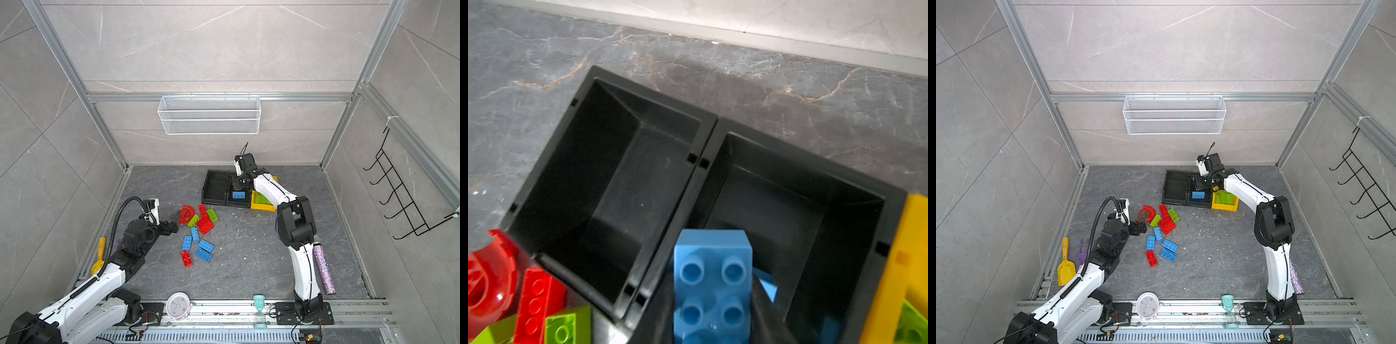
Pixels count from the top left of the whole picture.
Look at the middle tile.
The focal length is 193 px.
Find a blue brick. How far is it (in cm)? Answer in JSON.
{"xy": [712, 283], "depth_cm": 7.8}
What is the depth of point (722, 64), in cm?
23.6
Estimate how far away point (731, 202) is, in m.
0.197
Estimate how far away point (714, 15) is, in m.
0.254
